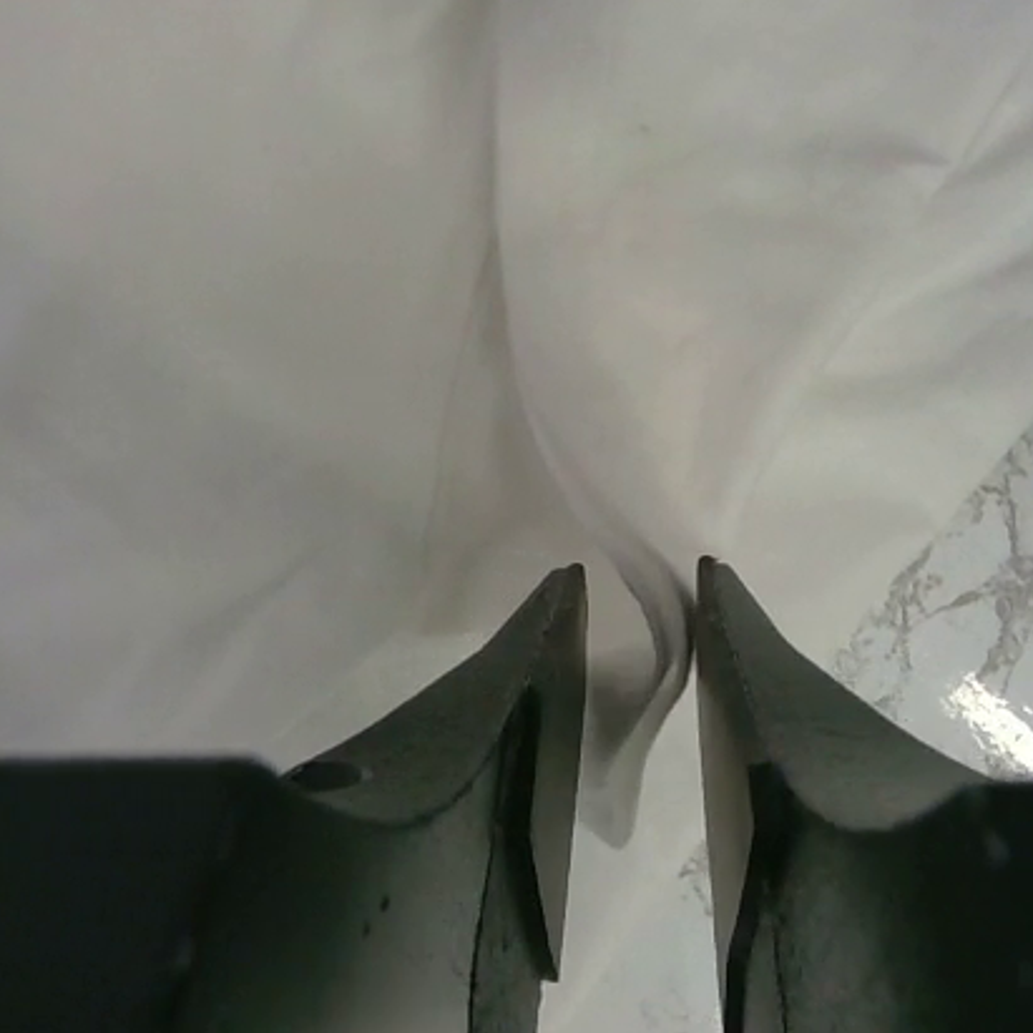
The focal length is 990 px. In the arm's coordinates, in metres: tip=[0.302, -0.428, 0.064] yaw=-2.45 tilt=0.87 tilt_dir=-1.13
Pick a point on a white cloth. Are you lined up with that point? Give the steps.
White cloth: at (327, 260)
Spot straight below the gripper: (574, 549)
Gap right in the image ≈ -0.045 m
Gap up in the image ≈ 0.054 m
Image right, in the arm's axes = (cos(yaw), sin(yaw)) = (cos(-2.45), sin(-2.45)) = (-0.770, -0.638)
Image up, in the arm's axes = (-sin(yaw), cos(yaw)) = (0.638, -0.770)
Move = gap right × image right + gap up × image up = -0.045 × (-0.770, -0.638) + 0.054 × (0.638, -0.770) = (0.069, -0.013) m
Target = tip + move = (0.302, -0.428) + (0.069, -0.013) = (0.371, -0.441) m
Distance to move = √(0.069² + (-0.013)²) = 0.070 m
Lined up (within 0.02 m)? 0.070 ≥ 0.02, so no
